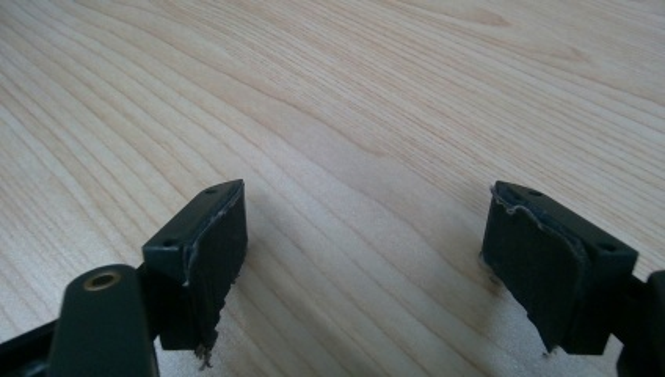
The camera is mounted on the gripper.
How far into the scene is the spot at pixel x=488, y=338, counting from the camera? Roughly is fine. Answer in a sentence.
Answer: Seen from the camera, the spot at pixel x=488, y=338 lies at a depth of 4 inches.
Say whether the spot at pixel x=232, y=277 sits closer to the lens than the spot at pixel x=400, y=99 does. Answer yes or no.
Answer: Yes.
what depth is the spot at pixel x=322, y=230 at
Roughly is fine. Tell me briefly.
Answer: The depth of the spot at pixel x=322, y=230 is 4 inches.
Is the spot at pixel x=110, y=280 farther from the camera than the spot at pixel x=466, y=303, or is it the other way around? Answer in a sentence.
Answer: Between the spot at pixel x=110, y=280 and the spot at pixel x=466, y=303, the greater distance from the camera belongs to the spot at pixel x=466, y=303.
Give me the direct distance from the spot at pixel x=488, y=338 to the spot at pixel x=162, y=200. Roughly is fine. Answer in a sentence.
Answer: In the real scene, the spot at pixel x=488, y=338 and the spot at pixel x=162, y=200 are separated by 4 inches, point to point.
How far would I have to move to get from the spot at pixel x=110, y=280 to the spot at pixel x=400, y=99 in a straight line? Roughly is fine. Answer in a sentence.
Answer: A straight line from the spot at pixel x=110, y=280 to the spot at pixel x=400, y=99 would be 4 inches long.
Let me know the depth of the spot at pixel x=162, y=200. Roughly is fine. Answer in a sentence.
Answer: From the lens, the spot at pixel x=162, y=200 is about 4 inches away.
